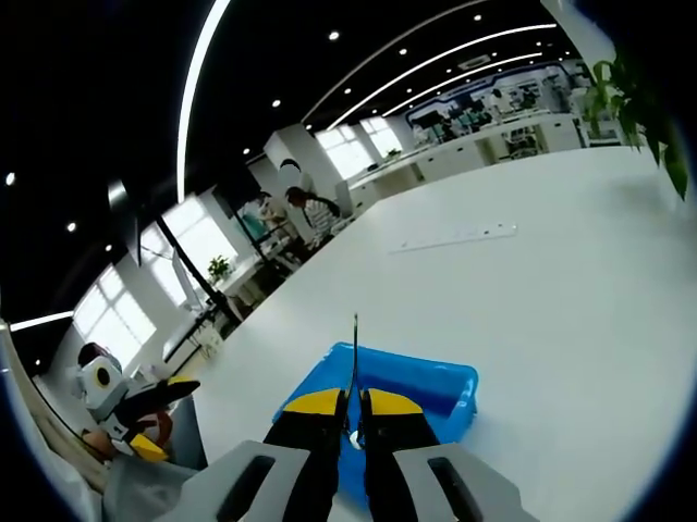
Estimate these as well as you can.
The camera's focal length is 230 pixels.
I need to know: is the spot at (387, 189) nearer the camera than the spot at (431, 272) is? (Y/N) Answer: N
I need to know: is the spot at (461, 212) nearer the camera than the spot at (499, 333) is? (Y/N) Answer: N
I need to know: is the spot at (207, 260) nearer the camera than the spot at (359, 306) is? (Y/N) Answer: N
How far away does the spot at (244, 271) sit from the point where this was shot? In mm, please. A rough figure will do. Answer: around 2068 mm
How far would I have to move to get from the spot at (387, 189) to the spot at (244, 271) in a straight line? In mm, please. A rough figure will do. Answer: around 2218 mm
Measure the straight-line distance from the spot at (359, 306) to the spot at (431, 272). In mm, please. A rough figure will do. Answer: around 139 mm
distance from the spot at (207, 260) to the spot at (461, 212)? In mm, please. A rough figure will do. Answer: around 4316 mm
